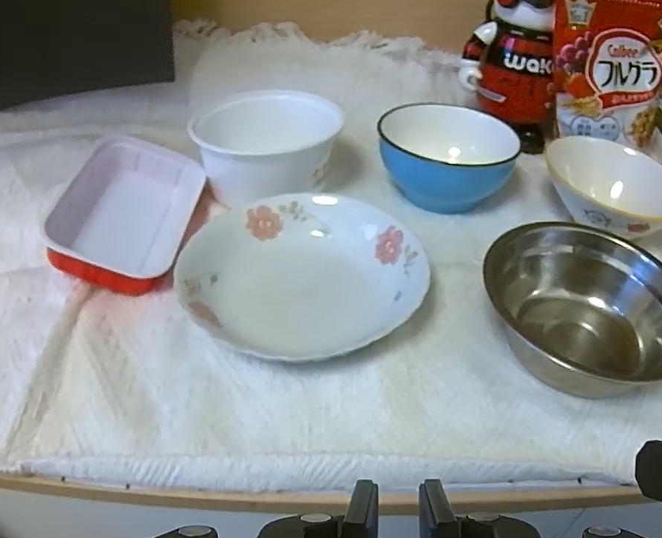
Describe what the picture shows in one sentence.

Several bowls, a flower-patterned plate and a red and white tray sit on a white cloth, with a red Calbee bag and a red and black figure behind them.

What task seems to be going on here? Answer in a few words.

Handling or sorting dishes

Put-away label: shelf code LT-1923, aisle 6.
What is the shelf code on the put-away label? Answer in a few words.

LT-1923

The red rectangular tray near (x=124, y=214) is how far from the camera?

about 49.7cm

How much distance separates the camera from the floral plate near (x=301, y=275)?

about 45.0cm

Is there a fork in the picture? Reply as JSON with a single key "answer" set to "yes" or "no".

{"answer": "no"}

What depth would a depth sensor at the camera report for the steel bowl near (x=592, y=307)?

about 42.8cm

